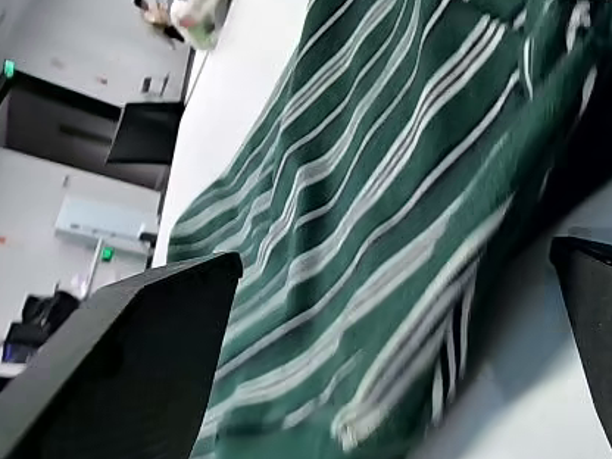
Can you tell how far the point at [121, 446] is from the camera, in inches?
The point at [121, 446] sits about 2.6 in away.
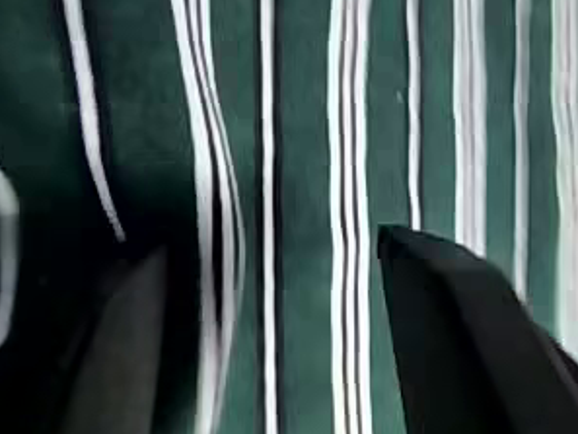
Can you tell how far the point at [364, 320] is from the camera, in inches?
The point at [364, 320] sits about 5.1 in away.
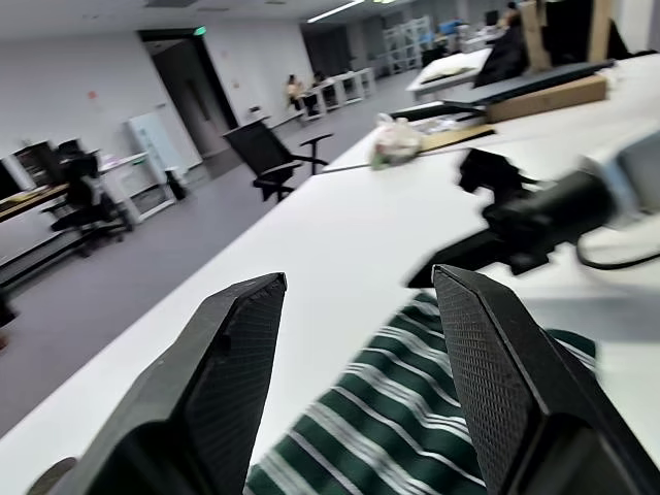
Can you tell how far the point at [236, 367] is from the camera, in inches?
The point at [236, 367] sits about 2.6 in away.
